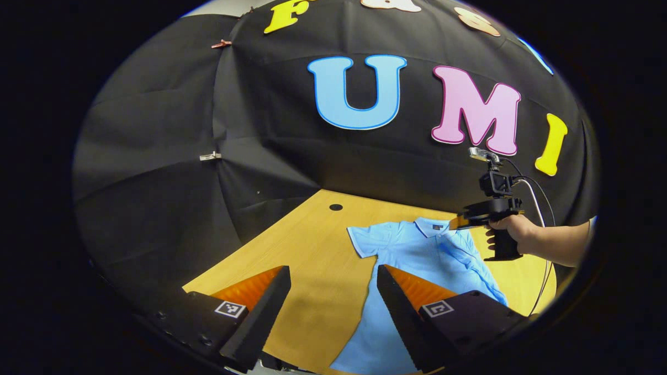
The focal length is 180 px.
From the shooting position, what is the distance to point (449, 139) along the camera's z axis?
0.468 meters

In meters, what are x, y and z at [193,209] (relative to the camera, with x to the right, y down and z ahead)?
(-0.562, 0.098, 0.541)

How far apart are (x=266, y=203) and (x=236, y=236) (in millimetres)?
237

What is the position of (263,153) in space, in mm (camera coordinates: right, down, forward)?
(-312, -172, 734)

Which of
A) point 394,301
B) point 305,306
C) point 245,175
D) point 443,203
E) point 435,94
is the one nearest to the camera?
point 394,301

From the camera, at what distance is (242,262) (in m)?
0.403

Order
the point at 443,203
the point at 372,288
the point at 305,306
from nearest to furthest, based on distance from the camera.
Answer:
1. the point at 305,306
2. the point at 372,288
3. the point at 443,203

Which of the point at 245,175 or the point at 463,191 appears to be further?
the point at 245,175

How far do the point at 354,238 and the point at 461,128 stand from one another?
0.538m

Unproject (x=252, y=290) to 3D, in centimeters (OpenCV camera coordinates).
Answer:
(-6.0, 8.6, 9.9)

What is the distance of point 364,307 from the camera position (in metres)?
0.286

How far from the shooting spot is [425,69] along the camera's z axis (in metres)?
0.386

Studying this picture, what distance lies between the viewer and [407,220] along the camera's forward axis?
625 mm

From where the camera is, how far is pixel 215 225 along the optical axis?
24.90 inches

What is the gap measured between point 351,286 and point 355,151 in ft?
1.661

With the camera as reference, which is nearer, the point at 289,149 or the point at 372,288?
the point at 372,288

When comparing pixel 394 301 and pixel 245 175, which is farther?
pixel 245 175

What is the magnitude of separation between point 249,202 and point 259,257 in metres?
0.397

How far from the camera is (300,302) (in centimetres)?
29.8

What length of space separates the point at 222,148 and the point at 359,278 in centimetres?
72.6

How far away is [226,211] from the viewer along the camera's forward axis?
26.61 inches

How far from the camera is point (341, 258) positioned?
0.448m

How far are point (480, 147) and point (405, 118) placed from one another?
290mm
